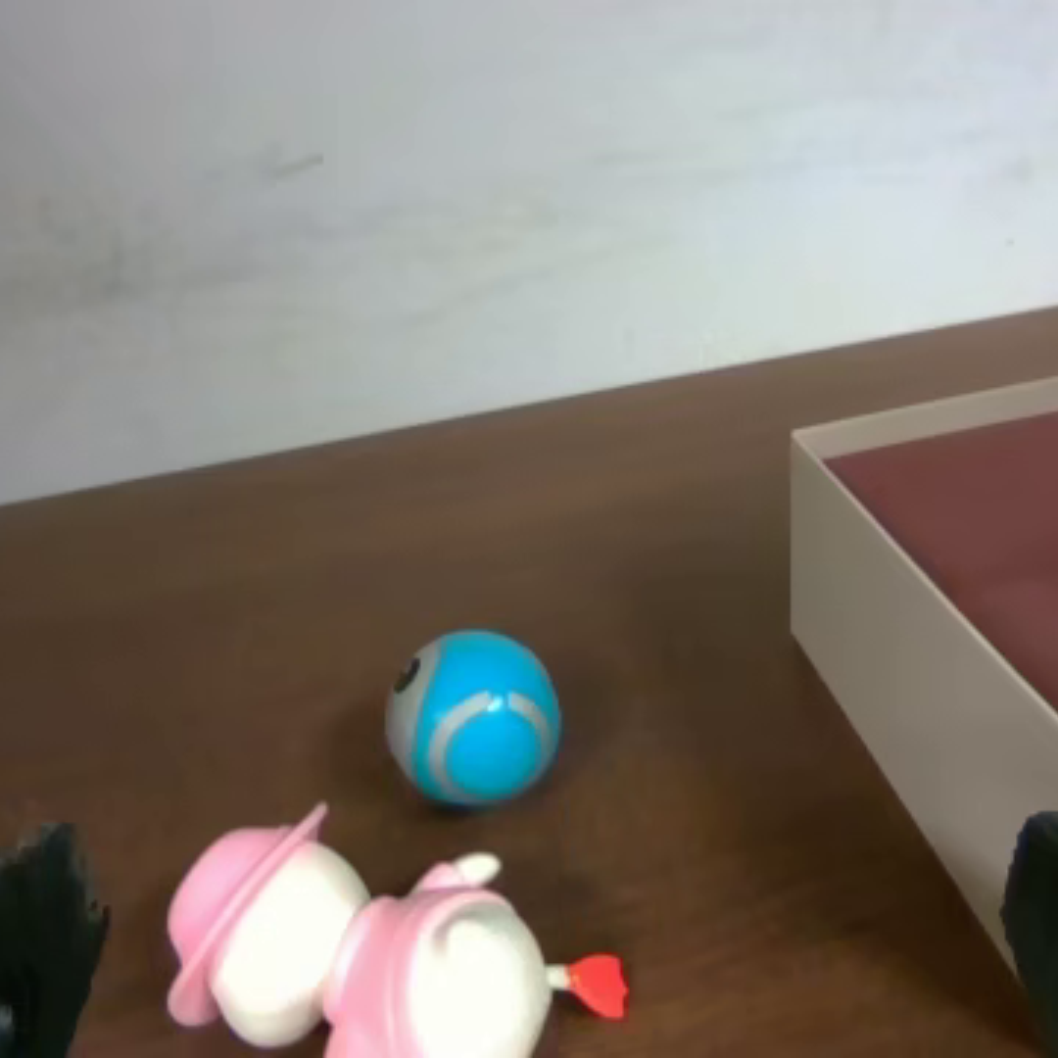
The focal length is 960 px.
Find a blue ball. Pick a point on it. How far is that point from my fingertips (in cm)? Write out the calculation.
Where the fingertips would meet: at (552, 869), depth ≈ 9.5 cm
Blue ball: at (477, 721), depth ≈ 30.3 cm
Ahead = object depth - fingertip depth = 30.3 - 9.5 = 20.8 cm
Right of the fingertips ≈ -2.6 cm
Down from the fingertips ≈ 2.6 cm
Distance = √(ahead² + right² + down²) = √(20.8² + (-2.6)² + 2.6²) = 21.1 cm
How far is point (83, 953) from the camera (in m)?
0.093
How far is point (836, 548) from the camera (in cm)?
32.7
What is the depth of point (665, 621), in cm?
41.5
